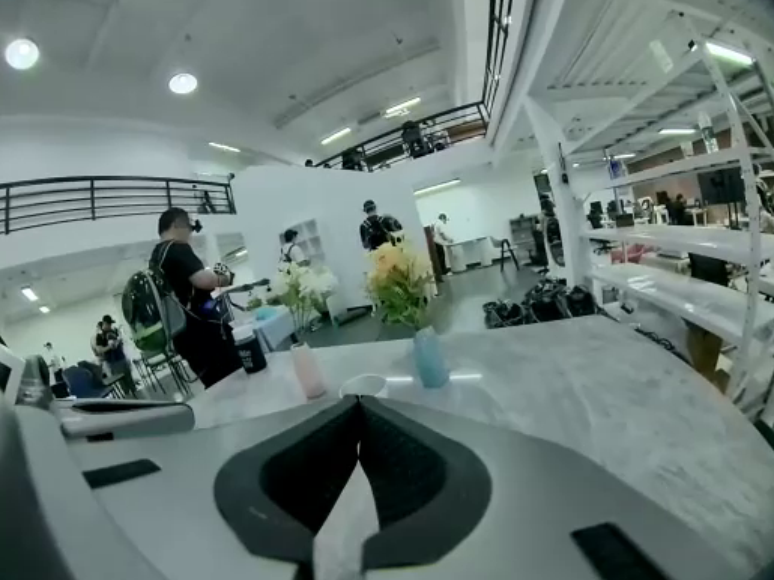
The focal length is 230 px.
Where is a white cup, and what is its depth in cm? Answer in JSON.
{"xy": [365, 383], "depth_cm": 35.3}
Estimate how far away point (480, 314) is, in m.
2.541
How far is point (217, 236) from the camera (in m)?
4.235
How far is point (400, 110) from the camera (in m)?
4.726
